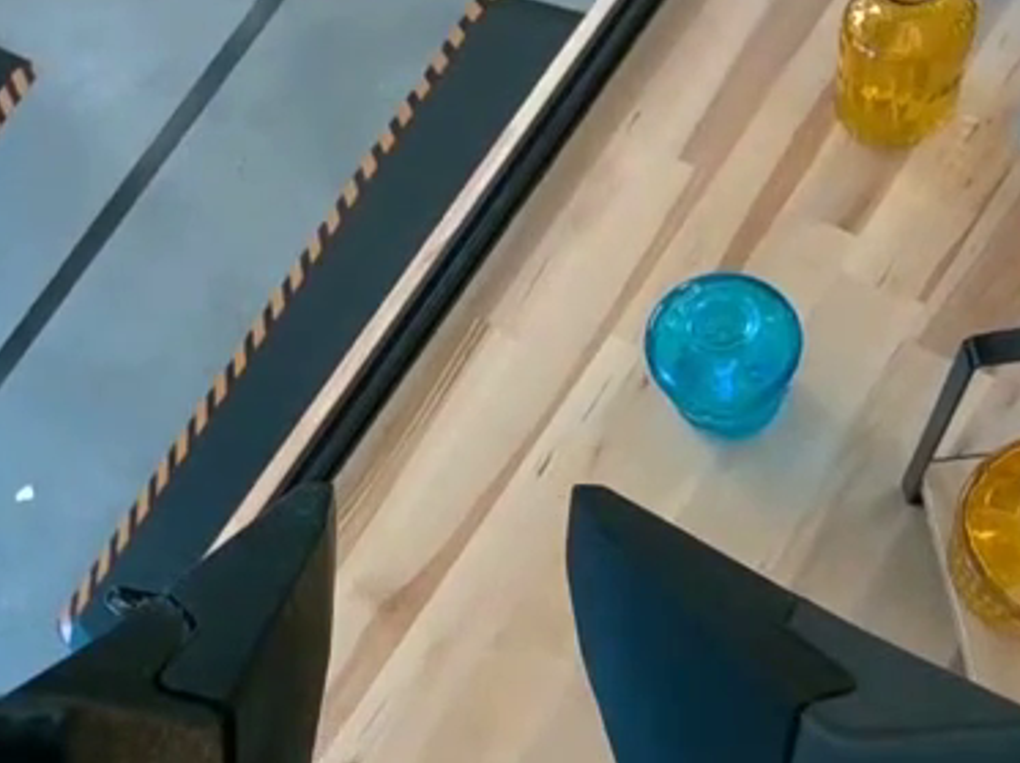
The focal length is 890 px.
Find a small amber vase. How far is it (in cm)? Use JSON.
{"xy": [909, 23], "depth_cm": 42.7}
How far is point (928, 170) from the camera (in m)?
0.483
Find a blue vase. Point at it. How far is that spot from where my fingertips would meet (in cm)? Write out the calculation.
Where the fingertips would meet: pixel (465, 526), depth ≈ 11.0 cm
Blue vase: pixel (726, 332), depth ≈ 40.2 cm
Forward = object depth − fingertip depth = 40.2 − 11.0 = 29.2 cm
Right of the fingertips ≈ 14.6 cm
Down from the fingertips ≈ -3.7 cm
Distance = √(forward² + right² + down²) = √(29.2² + 14.6² + (-3.7)²) = 32.9 cm
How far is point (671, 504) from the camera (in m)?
0.472
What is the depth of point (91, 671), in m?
0.062
